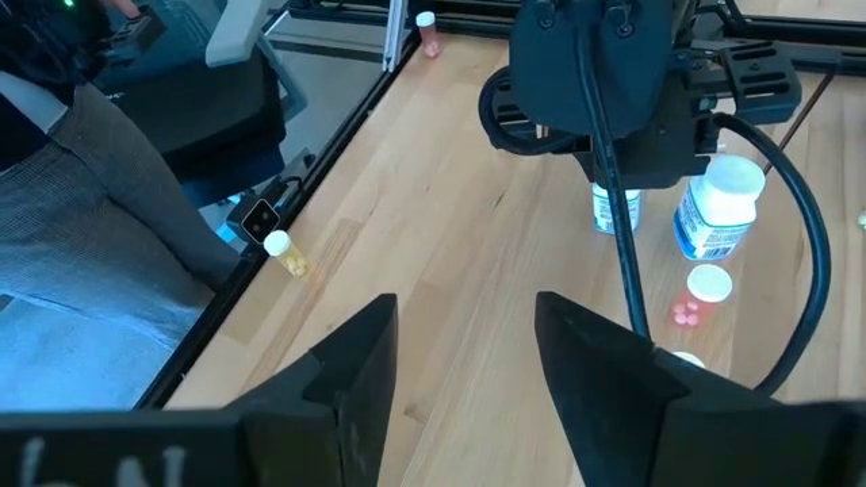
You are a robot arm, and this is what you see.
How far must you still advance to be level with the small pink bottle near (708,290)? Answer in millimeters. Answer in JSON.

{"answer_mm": 174}

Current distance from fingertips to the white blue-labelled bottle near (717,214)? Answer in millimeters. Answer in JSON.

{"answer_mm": 301}

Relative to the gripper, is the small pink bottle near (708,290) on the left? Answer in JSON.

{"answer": false}

